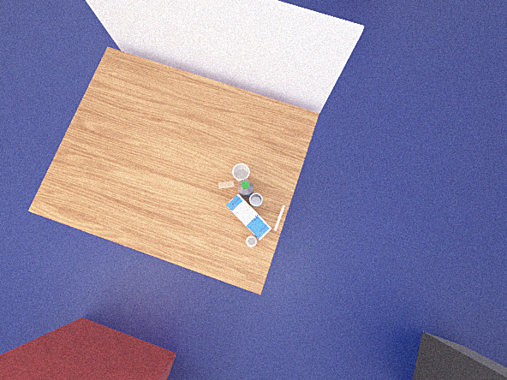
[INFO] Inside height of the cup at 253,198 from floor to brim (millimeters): 60
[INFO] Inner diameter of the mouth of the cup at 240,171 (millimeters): 65
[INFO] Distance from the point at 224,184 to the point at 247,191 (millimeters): 159
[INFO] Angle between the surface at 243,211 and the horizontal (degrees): 0
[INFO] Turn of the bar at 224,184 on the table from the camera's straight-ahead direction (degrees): 83
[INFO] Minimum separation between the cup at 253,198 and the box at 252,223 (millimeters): 14
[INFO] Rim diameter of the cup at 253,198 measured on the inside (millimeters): 46
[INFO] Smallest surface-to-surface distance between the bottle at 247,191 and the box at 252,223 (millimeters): 12
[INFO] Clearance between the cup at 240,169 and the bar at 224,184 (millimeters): 13
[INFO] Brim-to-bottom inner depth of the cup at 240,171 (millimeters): 63
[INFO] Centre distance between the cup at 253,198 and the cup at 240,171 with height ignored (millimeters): 132
